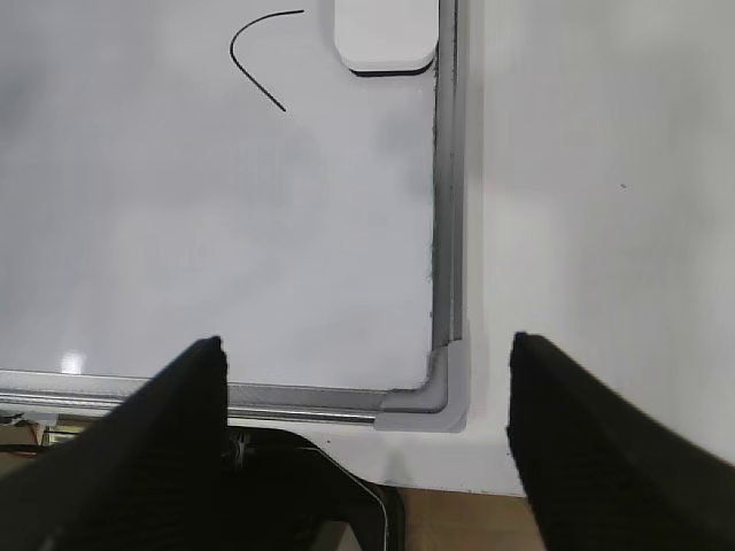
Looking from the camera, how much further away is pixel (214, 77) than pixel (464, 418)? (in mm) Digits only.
61

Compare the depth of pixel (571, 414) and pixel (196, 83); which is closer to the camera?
pixel (571, 414)

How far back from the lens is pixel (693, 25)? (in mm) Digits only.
343

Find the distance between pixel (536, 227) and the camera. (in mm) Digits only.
326

